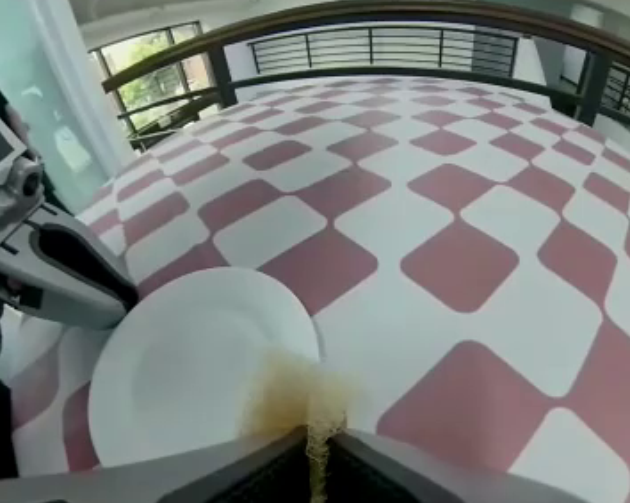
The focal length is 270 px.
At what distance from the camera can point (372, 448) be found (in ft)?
0.246

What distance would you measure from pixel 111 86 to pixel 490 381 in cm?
178.9

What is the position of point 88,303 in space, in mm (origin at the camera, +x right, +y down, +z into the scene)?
(-152, 30, 144)

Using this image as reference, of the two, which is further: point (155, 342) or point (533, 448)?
point (155, 342)

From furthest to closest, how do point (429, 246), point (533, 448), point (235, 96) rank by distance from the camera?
point (235, 96), point (429, 246), point (533, 448)

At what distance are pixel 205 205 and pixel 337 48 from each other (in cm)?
606.2

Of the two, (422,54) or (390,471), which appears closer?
(390,471)

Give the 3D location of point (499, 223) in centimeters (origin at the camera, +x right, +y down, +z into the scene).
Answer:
(15.7, -2.8, 20.1)

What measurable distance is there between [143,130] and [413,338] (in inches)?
191.10

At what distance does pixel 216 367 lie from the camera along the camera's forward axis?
0.142 metres

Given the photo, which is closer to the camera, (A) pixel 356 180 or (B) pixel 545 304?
(B) pixel 545 304

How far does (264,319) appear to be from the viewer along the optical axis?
158 mm

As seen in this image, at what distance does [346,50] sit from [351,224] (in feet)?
20.003

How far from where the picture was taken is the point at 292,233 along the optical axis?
0.224 metres

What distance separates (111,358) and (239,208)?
0.580 ft

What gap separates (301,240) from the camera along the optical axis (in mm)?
216

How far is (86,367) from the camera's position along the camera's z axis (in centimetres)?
15.6

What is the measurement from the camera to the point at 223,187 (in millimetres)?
308

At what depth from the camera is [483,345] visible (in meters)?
0.130

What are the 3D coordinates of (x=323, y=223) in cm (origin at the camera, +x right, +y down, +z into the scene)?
(0.7, -2.5, 22.9)

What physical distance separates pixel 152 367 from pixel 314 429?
0.394 ft

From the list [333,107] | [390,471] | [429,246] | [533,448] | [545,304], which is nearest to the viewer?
[390,471]

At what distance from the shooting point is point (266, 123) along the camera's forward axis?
0.464m
